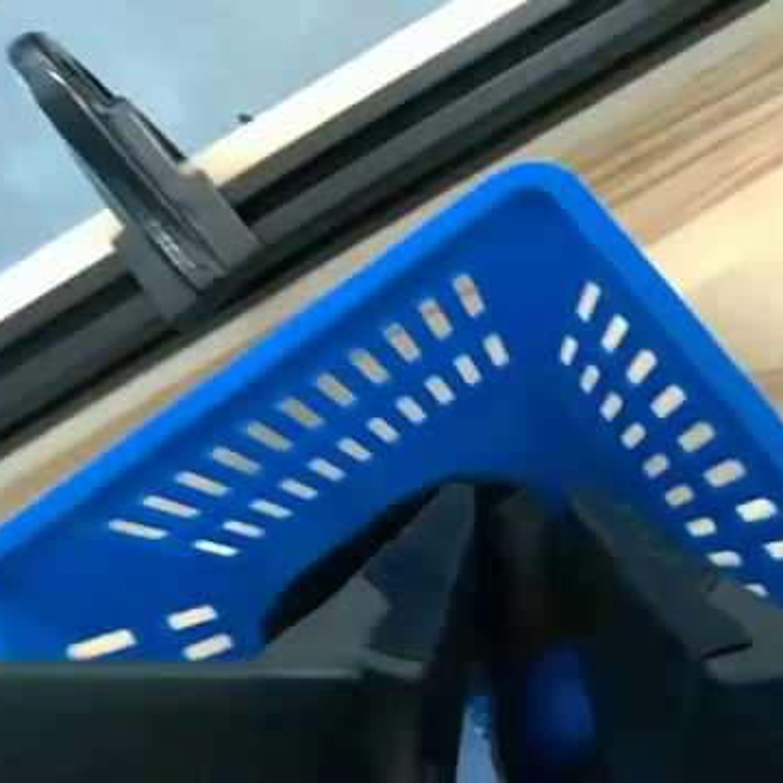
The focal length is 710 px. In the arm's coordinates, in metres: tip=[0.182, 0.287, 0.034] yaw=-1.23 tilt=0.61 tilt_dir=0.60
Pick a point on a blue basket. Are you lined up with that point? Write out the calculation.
Blue basket: pixel (412, 373)
Where the gripper would land if lowered straight down: (544, 534)
Offset right in the picture ≈ -0.022 m
Offset up in the picture ≈ 0.028 m
Picture right, in the arm's axes = (cos(yaw), sin(yaw)) = (cos(-1.23), sin(-1.23)) = (0.334, -0.942)
Picture up, in the arm's axes = (-sin(yaw), cos(yaw)) = (0.942, 0.334)
Move = offset right · picture right + offset up · picture up = -0.022 · (0.334, -0.942) + 0.028 · (0.942, 0.334) = (0.019, 0.030) m
Target = tip + move = (0.182, 0.287) + (0.019, 0.030) = (0.201, 0.317) m
Length of the move = √(0.019² + 0.030²) = 0.036 m
Lined up (within 0.02 m)? 0.036 ≥ 0.02, so no
